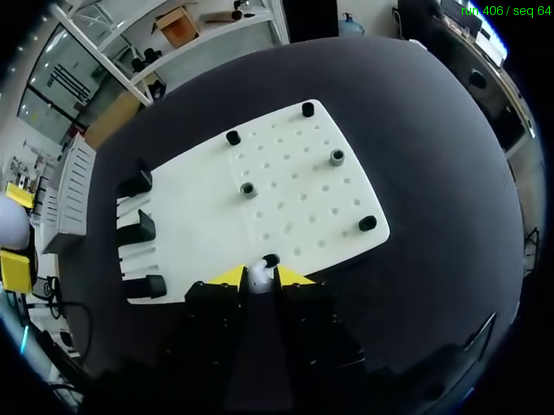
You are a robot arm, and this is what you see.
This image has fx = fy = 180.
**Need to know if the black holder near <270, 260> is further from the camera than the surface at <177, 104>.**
No.

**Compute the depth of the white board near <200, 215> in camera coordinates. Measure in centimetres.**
Approximately 16.6 centimetres.

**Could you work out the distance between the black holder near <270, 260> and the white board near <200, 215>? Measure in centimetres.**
Approximately 8.0 centimetres.

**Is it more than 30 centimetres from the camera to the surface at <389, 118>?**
No.

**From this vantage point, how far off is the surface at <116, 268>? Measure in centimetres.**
Approximately 18.2 centimetres.

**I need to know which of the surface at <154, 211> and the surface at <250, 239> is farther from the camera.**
The surface at <154, 211>.

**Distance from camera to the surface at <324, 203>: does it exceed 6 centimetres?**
Yes.

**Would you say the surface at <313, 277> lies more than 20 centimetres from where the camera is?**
No.

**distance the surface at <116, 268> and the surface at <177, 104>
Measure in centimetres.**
Approximately 26.8 centimetres.

